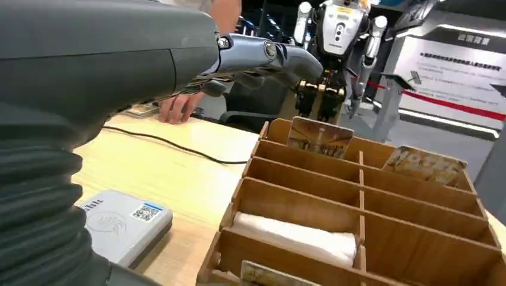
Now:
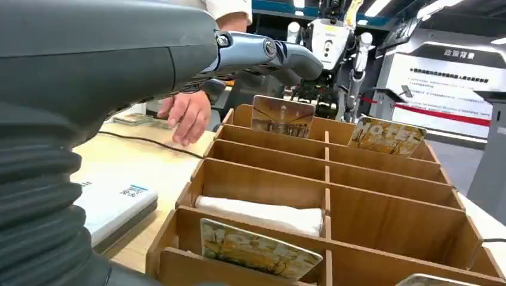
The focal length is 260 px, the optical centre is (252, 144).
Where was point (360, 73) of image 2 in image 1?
[371, 59]
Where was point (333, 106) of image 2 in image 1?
[341, 92]
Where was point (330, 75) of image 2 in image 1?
[339, 60]
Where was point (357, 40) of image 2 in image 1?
[371, 23]
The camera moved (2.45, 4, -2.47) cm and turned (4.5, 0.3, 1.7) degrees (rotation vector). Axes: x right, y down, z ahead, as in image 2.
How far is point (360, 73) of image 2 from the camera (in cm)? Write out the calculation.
Match in image 1: (371, 59)
Lens distortion: small
With the camera's turn undone = (371, 59) rotated by (-4.5, -0.3, -1.7) degrees = (364, 78)
Shift in y = 78 - 73 = 5 px, too small to triangulate
Estimated depth: about 190.4 cm
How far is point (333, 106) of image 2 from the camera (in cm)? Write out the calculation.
Match in image 1: (341, 92)
Lens distortion: small
With the camera's turn undone = (341, 92) rotated by (-4.5, -0.3, -1.7) degrees = (337, 110)
Shift in x = 337 - 333 = 4 px, too small to triangulate
Estimated depth: about 216.6 cm
